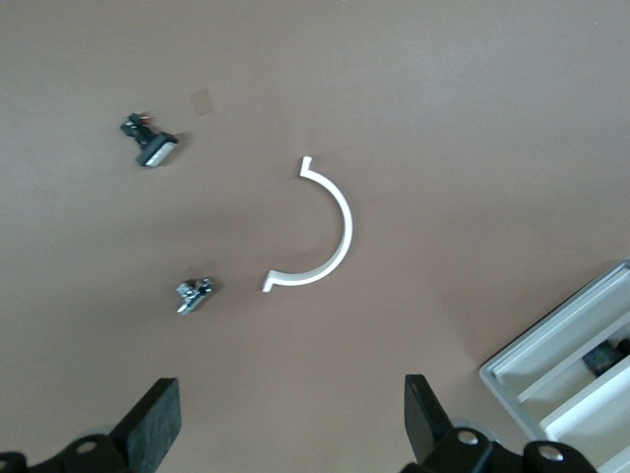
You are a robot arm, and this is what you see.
The distance from the fingertips to the curved strip at x=279, y=278 is 377 mm.
